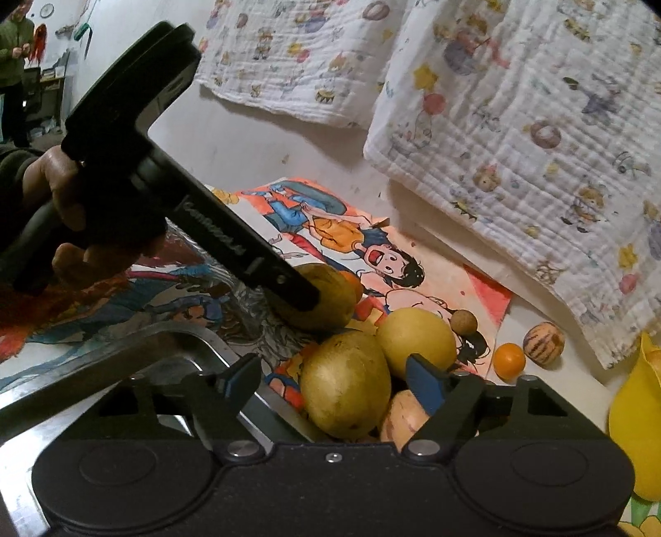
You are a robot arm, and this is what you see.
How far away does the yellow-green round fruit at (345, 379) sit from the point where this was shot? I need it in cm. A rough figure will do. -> 16
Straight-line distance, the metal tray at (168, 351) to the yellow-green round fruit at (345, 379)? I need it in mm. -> 117
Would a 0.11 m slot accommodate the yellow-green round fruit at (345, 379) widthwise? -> Yep
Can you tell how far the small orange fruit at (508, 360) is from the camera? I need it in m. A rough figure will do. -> 0.25
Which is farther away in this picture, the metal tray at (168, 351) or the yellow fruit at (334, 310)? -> yellow fruit
